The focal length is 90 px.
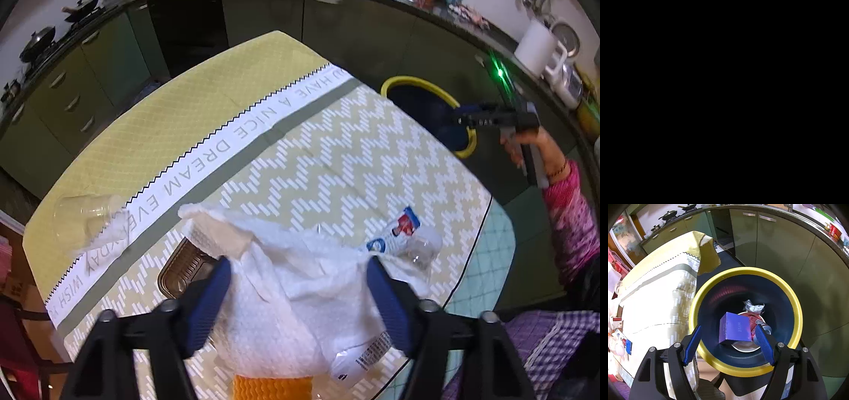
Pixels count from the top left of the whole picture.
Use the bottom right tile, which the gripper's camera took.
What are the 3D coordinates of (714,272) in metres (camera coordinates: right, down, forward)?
(-0.172, -0.384, 1.150)

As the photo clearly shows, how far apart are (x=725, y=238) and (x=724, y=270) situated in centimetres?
48.3

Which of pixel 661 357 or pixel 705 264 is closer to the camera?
pixel 661 357

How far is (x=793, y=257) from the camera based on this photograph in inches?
14.43

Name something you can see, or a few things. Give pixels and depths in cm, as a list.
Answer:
- bin (794, 309): 15.8 cm
- purple box (736, 329): 23.0 cm

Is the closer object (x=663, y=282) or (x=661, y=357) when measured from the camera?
(x=661, y=357)

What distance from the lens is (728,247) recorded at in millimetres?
1176

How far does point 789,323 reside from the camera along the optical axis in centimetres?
16.9

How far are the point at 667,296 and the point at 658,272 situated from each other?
0.119m

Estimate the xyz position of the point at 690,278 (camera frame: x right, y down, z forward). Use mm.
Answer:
(-87, -56, 200)

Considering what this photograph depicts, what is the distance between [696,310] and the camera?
187 millimetres

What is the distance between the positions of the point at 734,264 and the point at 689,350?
4.027 ft

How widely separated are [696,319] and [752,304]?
171 millimetres

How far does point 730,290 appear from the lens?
244mm

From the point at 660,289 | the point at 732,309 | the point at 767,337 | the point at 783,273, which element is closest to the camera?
the point at 767,337

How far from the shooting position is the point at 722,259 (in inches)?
49.73

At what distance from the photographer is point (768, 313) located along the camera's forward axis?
254 mm

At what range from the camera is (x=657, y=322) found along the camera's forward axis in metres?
0.132
